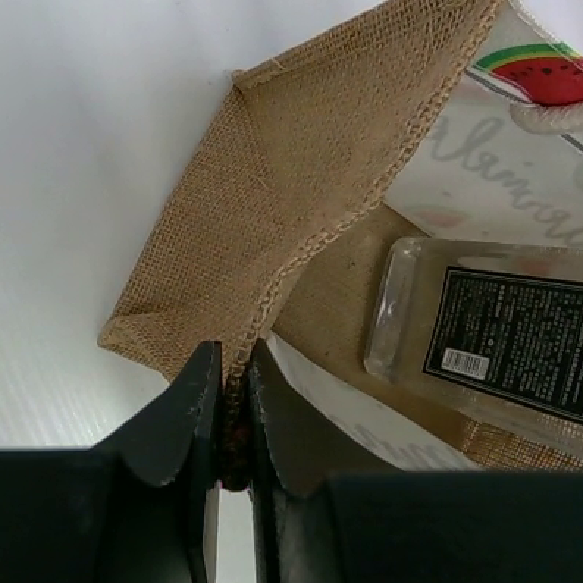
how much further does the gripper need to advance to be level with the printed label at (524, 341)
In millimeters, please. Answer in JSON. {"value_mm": 51}
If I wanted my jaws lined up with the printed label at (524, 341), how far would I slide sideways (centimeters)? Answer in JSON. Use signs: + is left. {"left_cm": -12.1}
